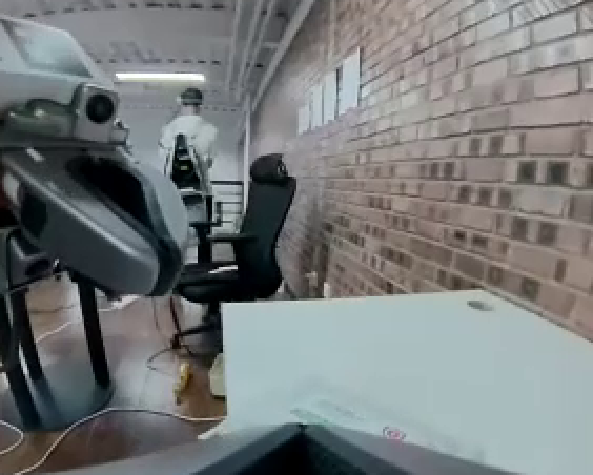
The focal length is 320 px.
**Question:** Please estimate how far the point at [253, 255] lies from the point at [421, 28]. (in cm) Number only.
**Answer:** 122

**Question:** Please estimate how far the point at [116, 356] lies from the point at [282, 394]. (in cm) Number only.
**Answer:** 165

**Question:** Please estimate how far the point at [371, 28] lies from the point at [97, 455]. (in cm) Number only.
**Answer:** 202

